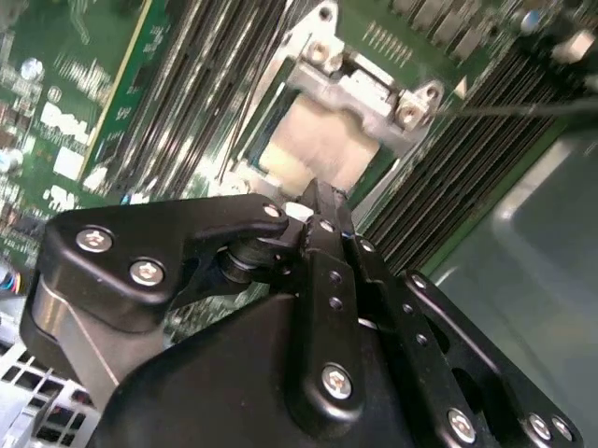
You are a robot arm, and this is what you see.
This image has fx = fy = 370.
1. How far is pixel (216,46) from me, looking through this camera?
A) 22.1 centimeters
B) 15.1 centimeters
B
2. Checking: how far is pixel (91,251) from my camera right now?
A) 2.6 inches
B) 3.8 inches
A
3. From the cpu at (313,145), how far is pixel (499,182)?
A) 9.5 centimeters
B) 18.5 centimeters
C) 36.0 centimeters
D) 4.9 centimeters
A
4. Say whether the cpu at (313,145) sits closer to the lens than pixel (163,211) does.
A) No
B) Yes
A
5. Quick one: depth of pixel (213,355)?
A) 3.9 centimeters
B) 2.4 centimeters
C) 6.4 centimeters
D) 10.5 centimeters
C
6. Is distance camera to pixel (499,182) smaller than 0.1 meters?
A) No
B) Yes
A
